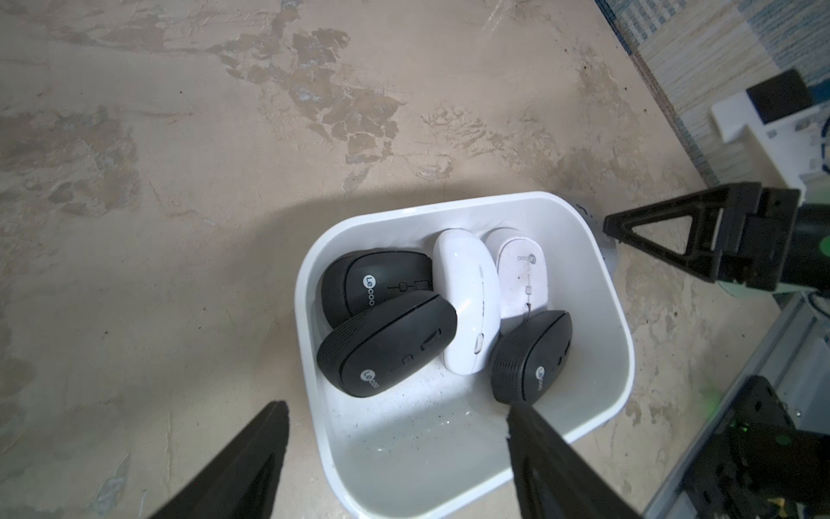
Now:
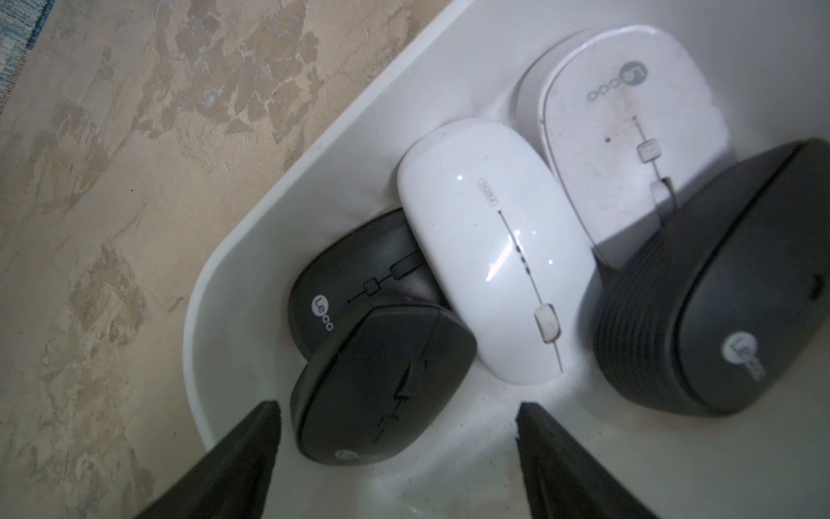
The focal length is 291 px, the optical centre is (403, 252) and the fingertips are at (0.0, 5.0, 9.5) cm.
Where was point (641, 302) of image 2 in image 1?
[515, 346]
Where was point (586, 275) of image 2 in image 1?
[496, 329]
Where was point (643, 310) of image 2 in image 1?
[515, 349]
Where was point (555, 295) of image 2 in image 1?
[486, 331]
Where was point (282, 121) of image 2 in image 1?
[356, 154]
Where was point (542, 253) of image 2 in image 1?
[489, 310]
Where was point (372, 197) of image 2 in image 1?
[411, 239]
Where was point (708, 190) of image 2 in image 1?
[539, 315]
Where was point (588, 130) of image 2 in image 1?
[513, 270]
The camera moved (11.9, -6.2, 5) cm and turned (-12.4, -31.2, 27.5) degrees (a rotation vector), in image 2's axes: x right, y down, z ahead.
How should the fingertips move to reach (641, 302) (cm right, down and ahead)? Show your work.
Match in image 1: (515, 346)
Lens distortion: small
Corrected for the turn = (515, 346) rotated by (12.4, 31.2, -27.5) degrees = (802, 169)
Disparity in x = 802 - 641 = 161 px
Pixels from centre = 802 - 403 = 399 px
Depth = (focal length · move right - pixels from centre · move ahead) / disparity = (291 · 11.9 - 399 · 5) / 161 = (3462.9 - 1995) / 161 = 1467.9 / 161 = 9.1 cm
Right of the camera = (x - centre x) · depth / focal length = (641 - 403) · 9.1 / 291 = 7.4 cm
Down from the camera = (y - centre y) · depth / focal length = (302 - 252) · 9.1 / 291 = 1.6 cm
Offset = (right, down, depth) - fingertips = (7.4, 1.6, 9.1) - (0.0, 5.0, 9.5) = (7.4, -3.4, -0.4) cm
Between the fingers? no
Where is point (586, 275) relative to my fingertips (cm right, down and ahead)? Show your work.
Match in image 1: (496, 329)
Lens distortion: small
Corrected for the turn = (496, 329) rotated by (12.4, 31.2, -27.5) degrees = (750, 161)
Disparity in x = 750 - 586 = 164 px
Pixels from centre = 750 - 403 = 347 px
Depth = (focal length · move right - pixels from centre · move ahead) / disparity = (291 · 11.9 - 347 · 5) / 164 = (3462.9 - 1735) / 164 = 1727.9 / 164 = 10.5 cm
Right of the camera = (x - centre x) · depth / focal length = (586 - 403) · 10.5 / 291 = 6.6 cm
Down from the camera = (y - centre y) · depth / focal length = (275 - 252) · 10.5 / 291 = 0.8 cm
Offset = (right, down, depth) - fingertips = (6.6, 0.8, 10.5) - (0.0, 5.0, 9.5) = (6.6, -4.2, 1.0) cm
Between the fingers? no
